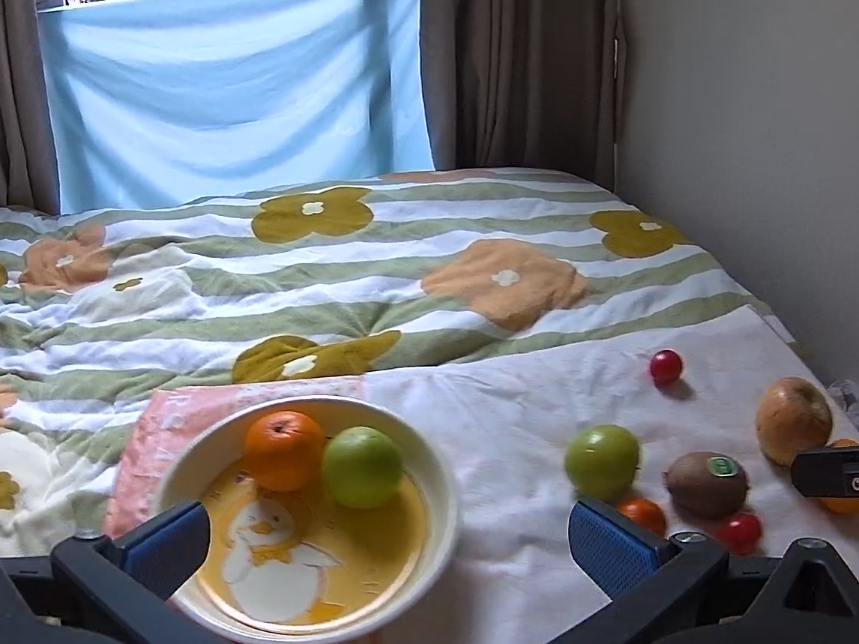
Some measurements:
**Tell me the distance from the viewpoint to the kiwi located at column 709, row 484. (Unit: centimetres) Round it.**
33 cm.

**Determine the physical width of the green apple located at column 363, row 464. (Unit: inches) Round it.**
2 in.

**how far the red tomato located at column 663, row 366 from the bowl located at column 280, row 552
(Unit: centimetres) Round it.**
35 cm.

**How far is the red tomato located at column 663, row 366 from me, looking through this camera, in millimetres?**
453 mm.

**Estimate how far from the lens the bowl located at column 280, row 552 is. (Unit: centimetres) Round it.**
34 cm.

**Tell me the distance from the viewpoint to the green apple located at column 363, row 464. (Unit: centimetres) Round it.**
35 cm.

